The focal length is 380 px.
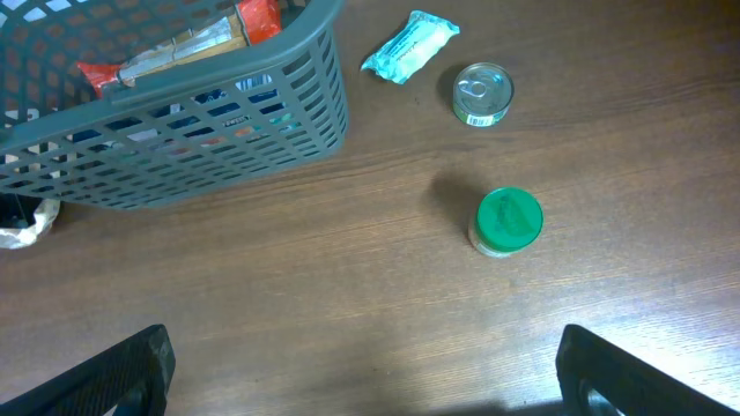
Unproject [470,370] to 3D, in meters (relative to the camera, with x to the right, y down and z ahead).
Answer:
(0.120, 0.189, 0.432)

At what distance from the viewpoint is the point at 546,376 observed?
420 millimetres

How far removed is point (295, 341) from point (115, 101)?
33.5 centimetres

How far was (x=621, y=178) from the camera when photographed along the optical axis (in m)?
0.460

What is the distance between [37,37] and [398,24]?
46.5cm

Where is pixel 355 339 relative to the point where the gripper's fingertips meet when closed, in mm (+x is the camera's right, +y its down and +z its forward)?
(-13, 126, 362)

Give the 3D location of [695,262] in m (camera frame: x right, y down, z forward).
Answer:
(0.378, 0.064, 0.427)

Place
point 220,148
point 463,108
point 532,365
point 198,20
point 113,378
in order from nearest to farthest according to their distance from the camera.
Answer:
1. point 113,378
2. point 220,148
3. point 532,365
4. point 463,108
5. point 198,20

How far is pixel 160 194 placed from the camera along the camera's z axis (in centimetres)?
47.0

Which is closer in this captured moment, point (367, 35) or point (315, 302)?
point (315, 302)

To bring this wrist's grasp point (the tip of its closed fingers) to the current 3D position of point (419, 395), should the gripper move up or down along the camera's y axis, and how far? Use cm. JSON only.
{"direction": "down", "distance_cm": 18.4}

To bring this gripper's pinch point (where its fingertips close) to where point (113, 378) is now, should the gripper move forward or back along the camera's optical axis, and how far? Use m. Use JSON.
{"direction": "back", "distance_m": 0.022}

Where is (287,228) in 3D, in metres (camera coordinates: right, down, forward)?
(-0.106, 0.028, 0.501)

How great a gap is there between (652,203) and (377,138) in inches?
13.72

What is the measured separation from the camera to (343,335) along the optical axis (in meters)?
0.460

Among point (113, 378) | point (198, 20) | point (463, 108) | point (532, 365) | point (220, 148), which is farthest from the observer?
point (198, 20)

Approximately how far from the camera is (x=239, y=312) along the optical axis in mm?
484

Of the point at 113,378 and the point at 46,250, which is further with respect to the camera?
the point at 46,250

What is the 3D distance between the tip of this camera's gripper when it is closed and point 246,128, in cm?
28.8

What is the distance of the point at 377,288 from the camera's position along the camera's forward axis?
0.468 metres

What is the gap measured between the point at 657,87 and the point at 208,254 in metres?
0.630

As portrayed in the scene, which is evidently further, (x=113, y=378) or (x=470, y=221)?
(x=470, y=221)

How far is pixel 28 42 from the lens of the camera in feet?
1.478

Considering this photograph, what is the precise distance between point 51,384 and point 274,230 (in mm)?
443

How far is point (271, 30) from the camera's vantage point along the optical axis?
1.652 ft

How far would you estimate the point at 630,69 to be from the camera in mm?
490

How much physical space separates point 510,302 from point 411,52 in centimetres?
34.2
